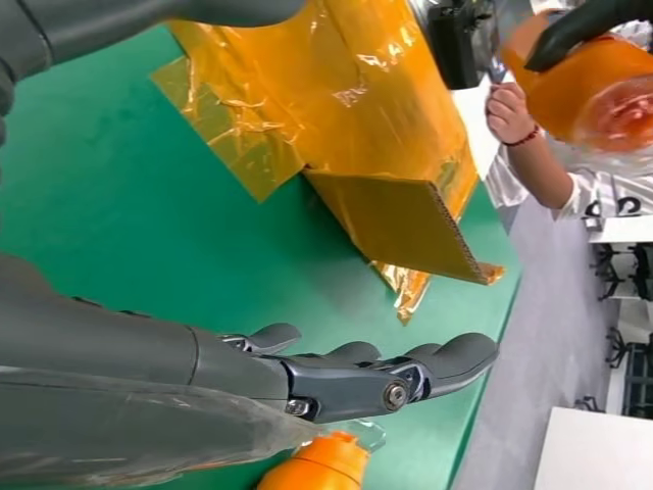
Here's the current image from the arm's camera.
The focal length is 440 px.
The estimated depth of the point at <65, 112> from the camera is 245 mm.
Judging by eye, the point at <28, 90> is 234 mm from the camera.
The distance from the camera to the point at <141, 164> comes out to 272 mm.
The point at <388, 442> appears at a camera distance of 453 mm.
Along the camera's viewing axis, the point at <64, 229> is 239 mm out.
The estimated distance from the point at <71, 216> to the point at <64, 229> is 8 mm.
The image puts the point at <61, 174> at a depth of 240 mm.
